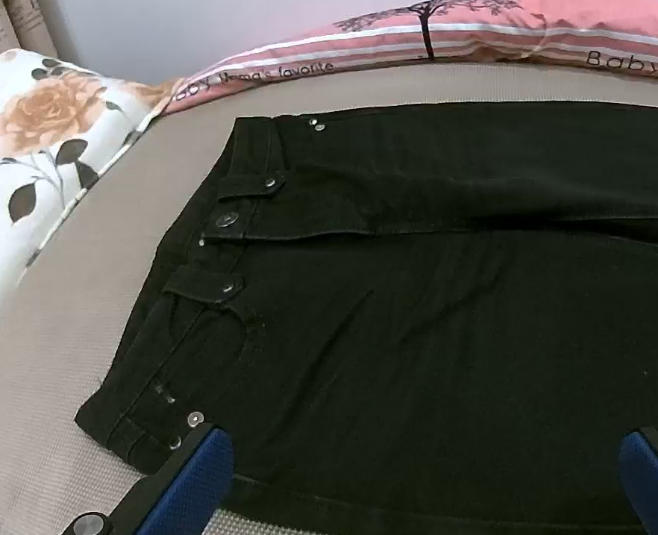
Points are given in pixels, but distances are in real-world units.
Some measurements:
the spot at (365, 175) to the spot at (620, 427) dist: 243 mm.
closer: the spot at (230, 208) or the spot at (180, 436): The spot at (180, 436).
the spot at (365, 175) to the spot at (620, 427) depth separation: 163 mm.
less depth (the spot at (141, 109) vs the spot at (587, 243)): The spot at (587, 243).
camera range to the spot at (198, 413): 241 mm.
